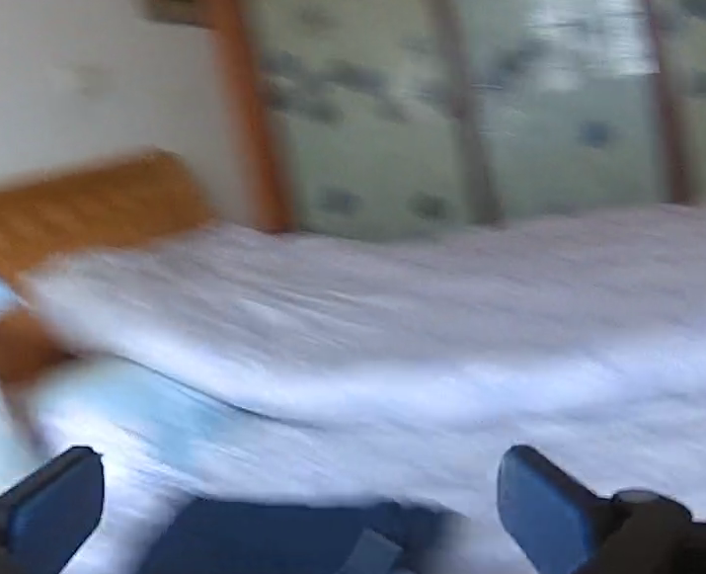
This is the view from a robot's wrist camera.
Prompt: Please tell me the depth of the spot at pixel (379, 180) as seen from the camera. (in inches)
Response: Looks like 94 in.

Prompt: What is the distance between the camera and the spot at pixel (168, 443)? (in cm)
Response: Somewhere near 103 cm.

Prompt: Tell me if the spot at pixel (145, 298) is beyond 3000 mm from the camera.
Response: No

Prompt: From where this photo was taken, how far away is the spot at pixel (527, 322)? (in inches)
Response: Somewhere near 42 in.

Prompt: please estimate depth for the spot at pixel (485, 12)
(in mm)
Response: 2142 mm or so.

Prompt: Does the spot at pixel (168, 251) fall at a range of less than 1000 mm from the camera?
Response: No

